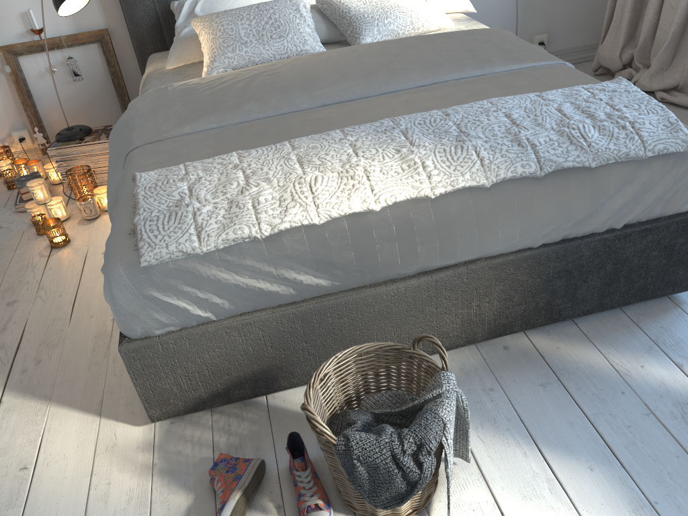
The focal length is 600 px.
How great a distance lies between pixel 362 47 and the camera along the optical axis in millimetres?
2277

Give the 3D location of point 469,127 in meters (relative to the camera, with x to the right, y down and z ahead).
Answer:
(0.33, -0.37, 1.56)

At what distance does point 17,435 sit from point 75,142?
5.49 ft

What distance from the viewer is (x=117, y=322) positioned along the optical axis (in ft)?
4.72

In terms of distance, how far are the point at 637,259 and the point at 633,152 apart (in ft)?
1.12

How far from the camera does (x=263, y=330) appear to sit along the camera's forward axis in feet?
4.98

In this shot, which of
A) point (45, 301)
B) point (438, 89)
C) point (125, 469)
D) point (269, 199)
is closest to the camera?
point (269, 199)

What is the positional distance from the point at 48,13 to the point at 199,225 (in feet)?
7.37

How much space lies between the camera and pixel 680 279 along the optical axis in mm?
1762

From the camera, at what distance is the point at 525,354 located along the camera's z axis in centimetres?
171

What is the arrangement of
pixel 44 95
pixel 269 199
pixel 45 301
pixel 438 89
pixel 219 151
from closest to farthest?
1. pixel 269 199
2. pixel 219 151
3. pixel 438 89
4. pixel 45 301
5. pixel 44 95

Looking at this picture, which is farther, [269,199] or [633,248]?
[633,248]

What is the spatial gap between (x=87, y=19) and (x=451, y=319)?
8.22ft

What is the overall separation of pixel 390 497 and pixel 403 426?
0.21 metres

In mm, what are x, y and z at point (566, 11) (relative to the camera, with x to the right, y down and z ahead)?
(1316, -1520, 3521)

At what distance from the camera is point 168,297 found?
1.41 m

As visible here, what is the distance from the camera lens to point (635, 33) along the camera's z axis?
3174 millimetres

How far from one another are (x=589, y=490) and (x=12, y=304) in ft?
6.66

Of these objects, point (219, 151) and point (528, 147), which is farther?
point (219, 151)

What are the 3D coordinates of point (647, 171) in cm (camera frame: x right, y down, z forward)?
(78, -25, 153)

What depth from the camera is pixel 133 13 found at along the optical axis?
287cm

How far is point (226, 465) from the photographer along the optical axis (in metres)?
1.46

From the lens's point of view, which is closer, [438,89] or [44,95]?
[438,89]
